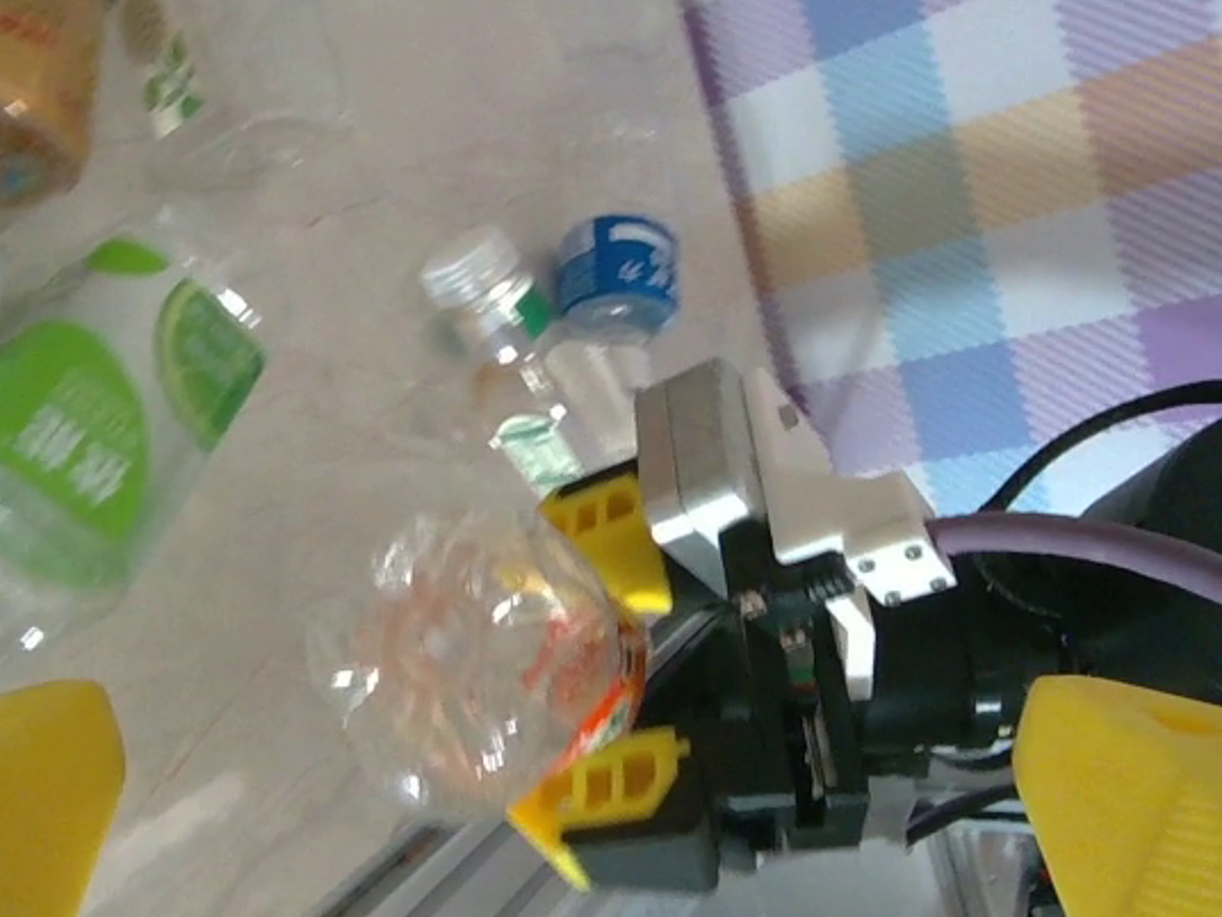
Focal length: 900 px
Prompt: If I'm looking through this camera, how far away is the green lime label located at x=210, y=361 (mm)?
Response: 244 mm

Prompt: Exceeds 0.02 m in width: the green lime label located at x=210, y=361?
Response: yes

